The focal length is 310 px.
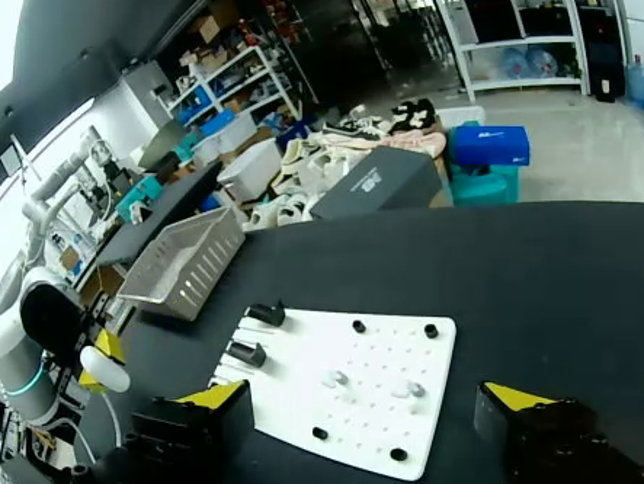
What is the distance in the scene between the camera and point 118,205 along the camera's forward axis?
1.957m

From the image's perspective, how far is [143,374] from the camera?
49.2cm

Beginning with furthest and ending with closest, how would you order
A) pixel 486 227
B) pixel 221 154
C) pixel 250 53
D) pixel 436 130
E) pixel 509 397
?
pixel 250 53, pixel 221 154, pixel 436 130, pixel 486 227, pixel 509 397

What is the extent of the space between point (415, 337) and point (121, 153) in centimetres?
496.7

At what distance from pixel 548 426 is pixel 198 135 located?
13.549 ft

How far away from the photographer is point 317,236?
51.2 cm

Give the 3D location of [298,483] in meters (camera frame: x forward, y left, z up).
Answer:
(0.226, 0.031, -0.227)

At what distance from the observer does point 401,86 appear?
3.590m

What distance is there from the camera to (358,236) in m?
0.455

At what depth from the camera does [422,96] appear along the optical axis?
3111mm

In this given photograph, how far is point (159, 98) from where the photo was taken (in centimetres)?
421.5

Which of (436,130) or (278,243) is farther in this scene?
(436,130)

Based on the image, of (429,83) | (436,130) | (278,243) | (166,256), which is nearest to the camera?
(278,243)

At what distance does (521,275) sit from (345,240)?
10.25 inches

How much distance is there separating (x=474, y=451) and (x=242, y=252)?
537mm

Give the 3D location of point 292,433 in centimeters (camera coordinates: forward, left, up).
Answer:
(26.3, 3.5, -19.0)

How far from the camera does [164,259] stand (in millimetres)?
788

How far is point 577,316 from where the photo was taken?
8.05 inches

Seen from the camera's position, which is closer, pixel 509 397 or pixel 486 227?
pixel 509 397

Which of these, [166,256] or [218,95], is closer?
[166,256]

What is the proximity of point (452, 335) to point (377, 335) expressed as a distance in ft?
0.260

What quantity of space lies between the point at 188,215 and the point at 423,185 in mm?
1139

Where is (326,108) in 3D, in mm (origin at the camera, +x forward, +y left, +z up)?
(3807, -13, 1779)
